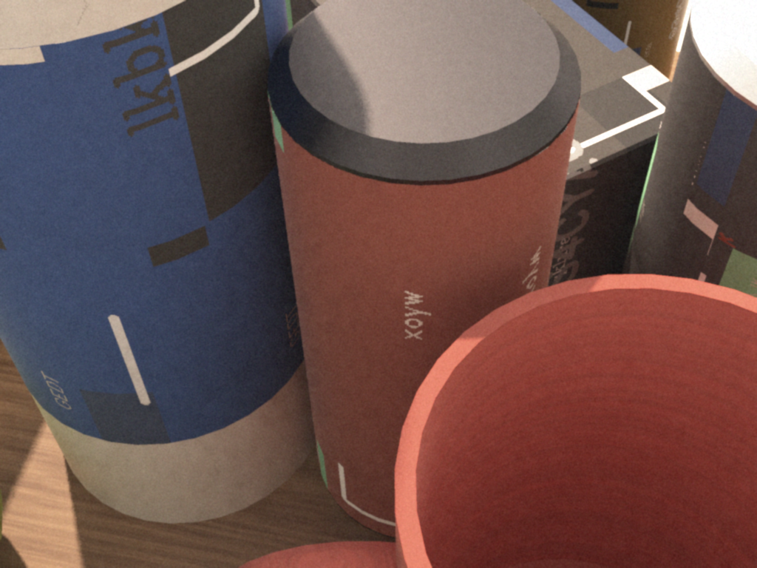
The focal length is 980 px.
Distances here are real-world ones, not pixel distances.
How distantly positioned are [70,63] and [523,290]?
8.8 centimetres

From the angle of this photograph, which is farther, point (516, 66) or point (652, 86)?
point (652, 86)

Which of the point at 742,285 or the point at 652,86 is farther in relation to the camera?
the point at 652,86

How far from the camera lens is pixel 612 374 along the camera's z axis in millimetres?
180

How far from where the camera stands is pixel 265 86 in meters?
0.174

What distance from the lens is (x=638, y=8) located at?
0.291m

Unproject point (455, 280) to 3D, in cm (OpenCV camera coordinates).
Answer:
(1.3, -0.1, 16.8)

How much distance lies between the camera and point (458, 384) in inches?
6.20

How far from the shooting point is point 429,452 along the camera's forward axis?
0.157 meters

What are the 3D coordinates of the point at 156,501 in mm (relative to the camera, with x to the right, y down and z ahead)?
(-56, 54, 246)

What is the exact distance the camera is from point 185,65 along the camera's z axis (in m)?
0.154

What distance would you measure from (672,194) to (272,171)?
0.087 metres

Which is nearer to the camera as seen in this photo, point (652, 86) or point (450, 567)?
point (450, 567)

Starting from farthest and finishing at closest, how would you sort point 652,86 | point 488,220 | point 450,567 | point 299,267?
point 652,86 > point 450,567 > point 299,267 > point 488,220

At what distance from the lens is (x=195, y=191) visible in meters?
0.172

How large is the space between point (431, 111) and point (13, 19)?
0.062m

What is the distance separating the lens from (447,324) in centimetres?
17.8

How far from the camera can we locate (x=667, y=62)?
317mm

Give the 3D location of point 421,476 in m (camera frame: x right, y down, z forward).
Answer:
(0.007, 0.030, 0.155)

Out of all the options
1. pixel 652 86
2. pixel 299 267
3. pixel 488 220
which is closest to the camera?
pixel 488 220

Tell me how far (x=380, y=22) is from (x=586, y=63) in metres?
0.108

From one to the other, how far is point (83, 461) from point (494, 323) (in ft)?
0.425

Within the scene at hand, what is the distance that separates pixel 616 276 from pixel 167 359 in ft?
0.304
